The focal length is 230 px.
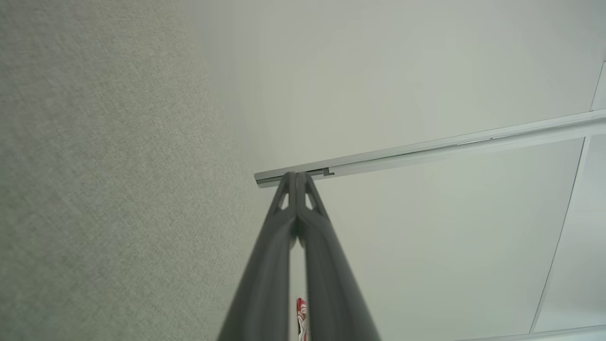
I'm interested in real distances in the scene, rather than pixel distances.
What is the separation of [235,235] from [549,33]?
823 millimetres

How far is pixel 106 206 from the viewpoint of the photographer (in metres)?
0.148

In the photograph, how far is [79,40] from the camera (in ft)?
0.486

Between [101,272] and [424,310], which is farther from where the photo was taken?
[424,310]

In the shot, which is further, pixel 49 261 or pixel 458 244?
pixel 458 244

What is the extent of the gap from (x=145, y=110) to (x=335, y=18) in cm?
52.3

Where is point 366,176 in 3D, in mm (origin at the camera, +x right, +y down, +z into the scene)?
(203, 38, 736)

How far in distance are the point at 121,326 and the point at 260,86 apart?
59.7cm

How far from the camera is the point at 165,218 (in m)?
0.192

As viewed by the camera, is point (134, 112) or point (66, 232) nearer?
point (66, 232)

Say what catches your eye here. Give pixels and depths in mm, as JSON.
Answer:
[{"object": "straight rail", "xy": [426, 149], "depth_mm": 677}]

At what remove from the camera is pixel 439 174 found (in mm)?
703

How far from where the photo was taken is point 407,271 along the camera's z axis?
0.878m

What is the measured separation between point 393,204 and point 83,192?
2.536ft

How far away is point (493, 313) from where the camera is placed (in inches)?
36.41

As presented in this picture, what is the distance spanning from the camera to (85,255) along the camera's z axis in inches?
5.18

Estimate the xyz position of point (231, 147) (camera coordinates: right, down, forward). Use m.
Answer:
(-0.101, -0.026, 0.332)

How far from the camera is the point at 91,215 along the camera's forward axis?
13.9 centimetres
